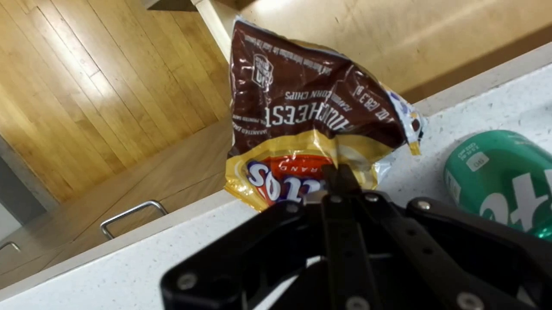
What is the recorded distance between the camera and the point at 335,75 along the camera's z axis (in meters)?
0.15

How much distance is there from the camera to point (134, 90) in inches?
44.64

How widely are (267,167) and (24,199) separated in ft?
5.28

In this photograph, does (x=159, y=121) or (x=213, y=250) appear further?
(x=159, y=121)

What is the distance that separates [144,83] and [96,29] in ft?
0.76

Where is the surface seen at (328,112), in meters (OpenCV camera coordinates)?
(0.025, -0.021, 0.157)

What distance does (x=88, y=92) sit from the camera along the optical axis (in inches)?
46.07

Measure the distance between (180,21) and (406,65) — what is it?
89.1cm

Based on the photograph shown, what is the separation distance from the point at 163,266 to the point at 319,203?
0.665 ft

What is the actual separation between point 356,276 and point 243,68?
0.12m

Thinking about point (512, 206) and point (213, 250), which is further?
point (512, 206)

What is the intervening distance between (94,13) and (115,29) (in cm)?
8.6

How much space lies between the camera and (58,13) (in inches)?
42.94

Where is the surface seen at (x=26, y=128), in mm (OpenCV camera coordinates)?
(-1013, -108, 1272)

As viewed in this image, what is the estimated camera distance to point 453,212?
11.6cm

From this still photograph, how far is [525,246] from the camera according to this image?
9.7 centimetres

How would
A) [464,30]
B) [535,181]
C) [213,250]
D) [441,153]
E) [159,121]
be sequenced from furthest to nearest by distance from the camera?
[159,121]
[464,30]
[441,153]
[535,181]
[213,250]

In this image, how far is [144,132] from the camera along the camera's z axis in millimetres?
1187

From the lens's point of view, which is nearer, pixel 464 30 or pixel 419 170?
pixel 419 170

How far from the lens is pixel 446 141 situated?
8.21 inches

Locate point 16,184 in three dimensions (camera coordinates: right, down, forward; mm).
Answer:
(-1119, 125, 1353)

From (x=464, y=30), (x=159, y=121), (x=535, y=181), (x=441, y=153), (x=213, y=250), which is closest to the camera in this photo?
(x=213, y=250)

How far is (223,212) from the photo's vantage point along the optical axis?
0.815ft
